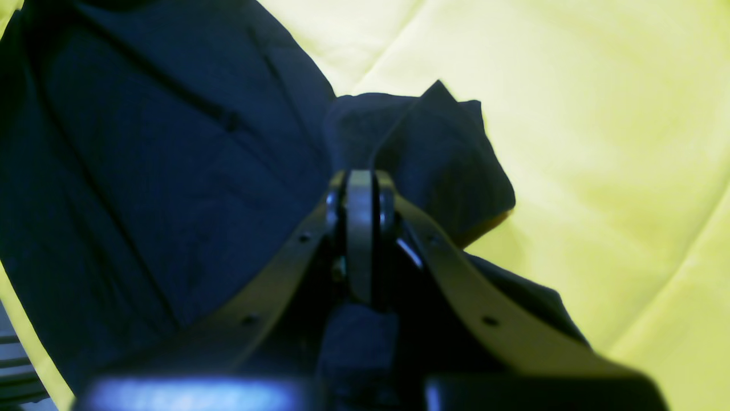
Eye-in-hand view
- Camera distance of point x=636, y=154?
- About 0.205 meters
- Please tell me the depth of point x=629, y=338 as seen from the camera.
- About 0.191 meters
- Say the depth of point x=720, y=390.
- About 0.178 meters
